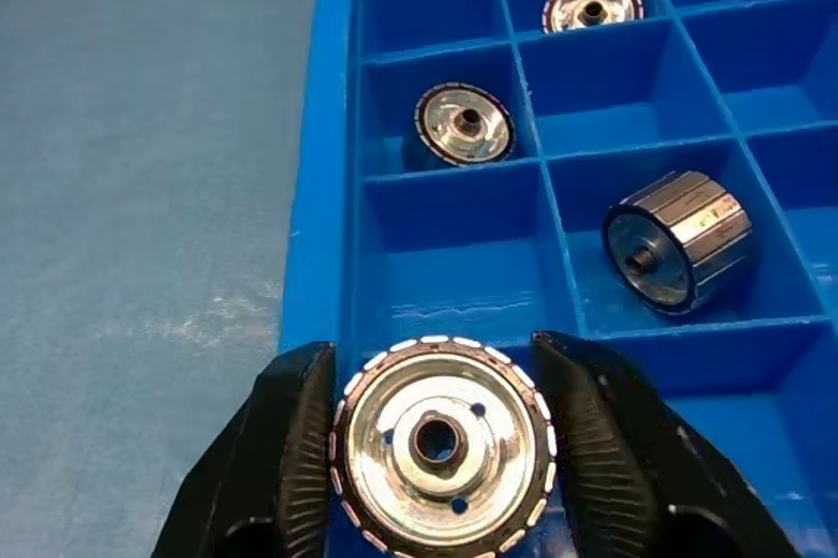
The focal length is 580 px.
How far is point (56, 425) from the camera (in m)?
0.170
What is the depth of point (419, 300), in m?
0.163
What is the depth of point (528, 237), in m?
0.166
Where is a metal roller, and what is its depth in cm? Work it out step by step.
Location: (677, 237)
Edges: (621, 280), (738, 202)
Apparent size = √((738 − 621)² + (280 − 202)²) = 141 px
True size ≈ 3.3 cm
Depth = focal length × true size ÷ apparent size = 580 × 3.3 ÷ 141 = 13.6 cm
